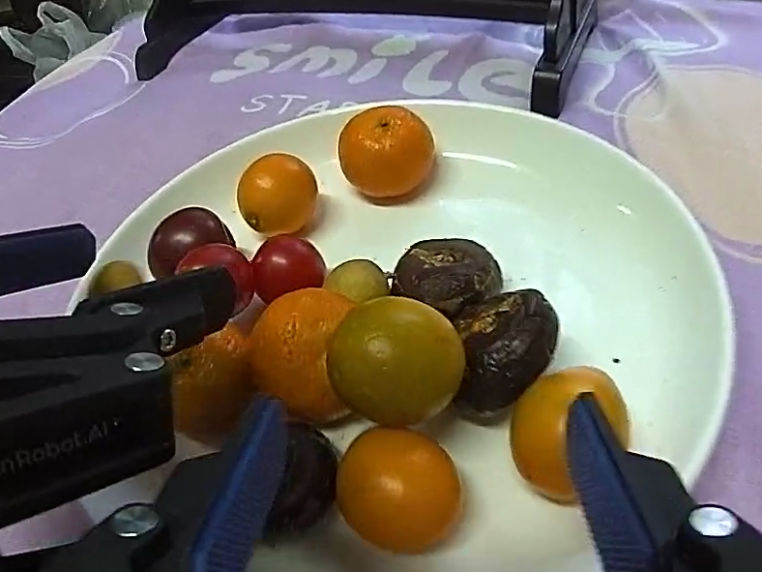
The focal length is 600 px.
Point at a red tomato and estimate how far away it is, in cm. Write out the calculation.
Position in the image: (286, 264)
Edges: (254, 275), (319, 253)
Size in pixels = √((319 − 254)² + (275 − 253)²) = 69 px
Real size ≈ 2.7 cm
Depth = focal length × real size / size in pixels = 600 × 2.7 / 69 = 23.5 cm
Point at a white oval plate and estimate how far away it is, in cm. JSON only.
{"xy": [581, 225], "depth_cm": 25.5}
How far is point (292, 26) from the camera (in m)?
0.464
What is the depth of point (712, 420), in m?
0.155
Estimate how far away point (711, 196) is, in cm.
27.3
